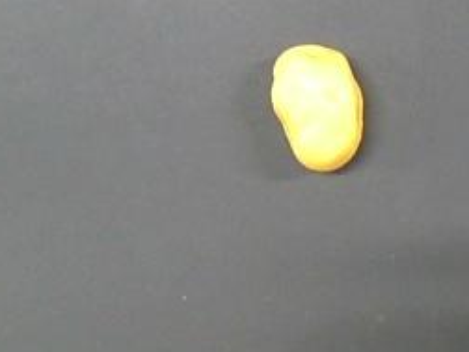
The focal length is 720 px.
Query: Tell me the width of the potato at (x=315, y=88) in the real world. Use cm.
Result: 6.4 centimeters
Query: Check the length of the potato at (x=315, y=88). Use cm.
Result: 9.1 centimeters
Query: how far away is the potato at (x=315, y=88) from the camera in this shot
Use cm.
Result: 51.3 centimeters
